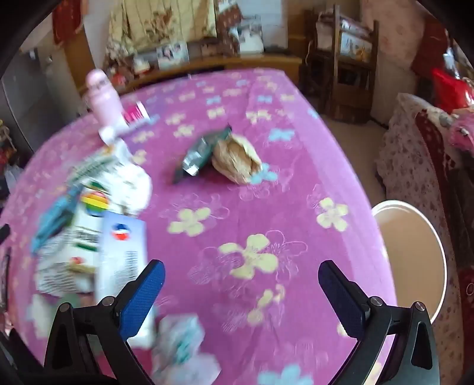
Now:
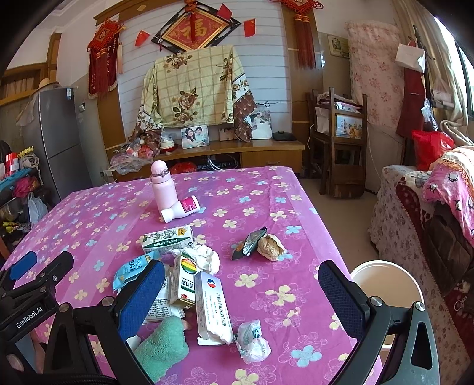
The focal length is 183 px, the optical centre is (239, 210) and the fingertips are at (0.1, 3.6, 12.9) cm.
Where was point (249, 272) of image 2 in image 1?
[195, 204]
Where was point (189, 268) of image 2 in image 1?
[96, 206]
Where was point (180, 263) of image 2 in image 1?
[81, 201]
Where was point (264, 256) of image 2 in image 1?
[223, 175]
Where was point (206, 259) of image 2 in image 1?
[132, 187]
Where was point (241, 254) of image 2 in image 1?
[182, 171]
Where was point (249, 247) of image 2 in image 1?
[194, 157]
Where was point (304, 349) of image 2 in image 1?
[283, 372]
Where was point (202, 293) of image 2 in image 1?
[101, 253]
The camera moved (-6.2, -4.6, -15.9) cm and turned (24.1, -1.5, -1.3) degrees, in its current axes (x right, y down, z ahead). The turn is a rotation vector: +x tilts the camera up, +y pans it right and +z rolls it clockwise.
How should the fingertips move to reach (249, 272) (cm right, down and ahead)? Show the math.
Same point in image 1: (195, 204)
Lens distortion: small
Corrected for the turn = (195, 204) rotated by (-24.1, 1.5, 1.3) degrees = (196, 283)
Disparity in x = 196 − 249 = -53 px
Pixels from centre = 196 − 239 = -43 px
Depth = (focal length × move right − pixels from centre × move ahead) ÷ disparity = (183 × (-6.2) − (-43) × (-15.9)) ÷ (-53) = (-1134.6 − 683.7) ÷ (-53) = -1818.3 ÷ (-53) = 34.3 cm
Right of the camera ≈ 2.0 cm
Down from the camera ≈ 11.9 cm
Offset = (right, down, depth) − fingertips = (2.0, 11.9, 34.3) − (0.1, 3.6, 12.9) = (1.9, 8.3, 21.4) cm
Would the fingertips close on that exact spot? no
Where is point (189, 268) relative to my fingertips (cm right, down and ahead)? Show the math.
Same point in image 1: (96, 206)
Lens distortion: too large to triangulate
Estimated depth ≈ 30.3 cm
Right of the camera ≈ -8.7 cm
Down from the camera ≈ 10.1 cm
Offset = (right, down, depth) − fingertips = (-8.7, 10.1, 30.3) − (0.1, 3.6, 12.9) = (-8.8, 6.5, 17.4) cm
Would the fingertips close on that exact spot? no
